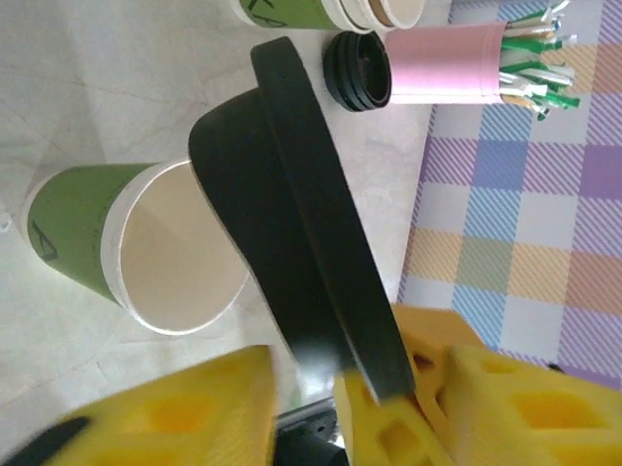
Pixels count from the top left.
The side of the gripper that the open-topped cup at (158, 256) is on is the left.
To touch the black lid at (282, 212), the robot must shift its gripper 1cm to the left, 4cm up and 0cm back.
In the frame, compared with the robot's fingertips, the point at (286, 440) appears lower.
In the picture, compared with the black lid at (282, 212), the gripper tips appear lower.
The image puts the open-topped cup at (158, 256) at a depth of 27cm.
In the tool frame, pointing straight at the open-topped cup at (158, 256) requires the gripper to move down.
